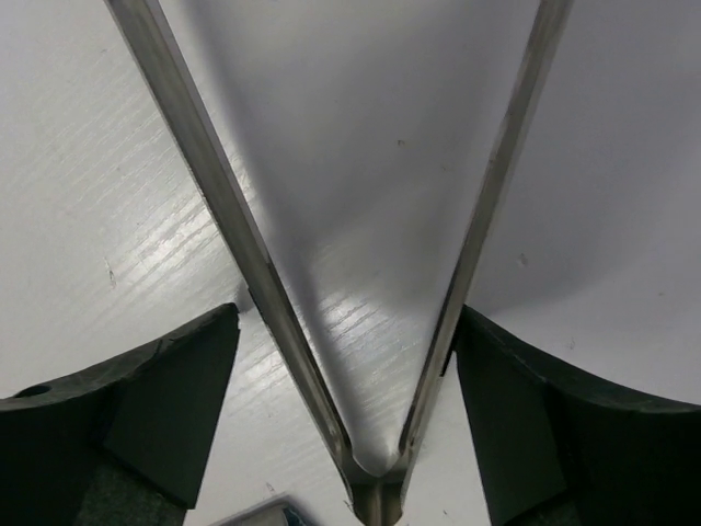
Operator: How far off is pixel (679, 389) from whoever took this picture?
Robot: about 0.158 metres
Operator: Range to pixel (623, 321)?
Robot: about 0.148 metres
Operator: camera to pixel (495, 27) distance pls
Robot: about 0.114 metres
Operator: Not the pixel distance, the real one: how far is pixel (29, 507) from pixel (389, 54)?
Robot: about 0.122 metres
